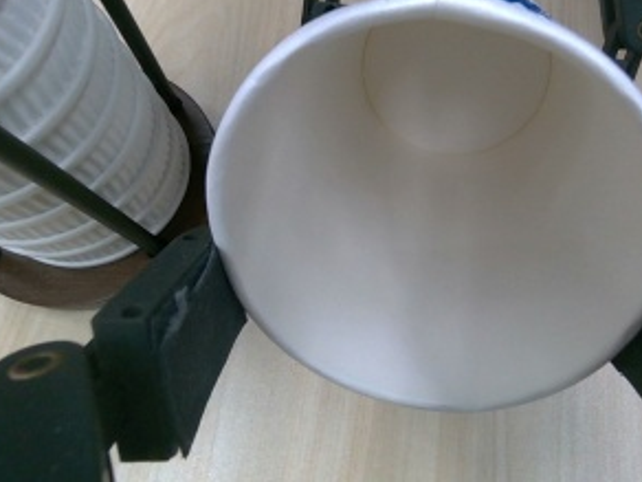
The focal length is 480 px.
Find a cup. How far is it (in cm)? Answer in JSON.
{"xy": [443, 183], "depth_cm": 13.3}
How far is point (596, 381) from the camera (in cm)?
18.5
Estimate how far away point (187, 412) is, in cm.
7.2
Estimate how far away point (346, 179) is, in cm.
12.0
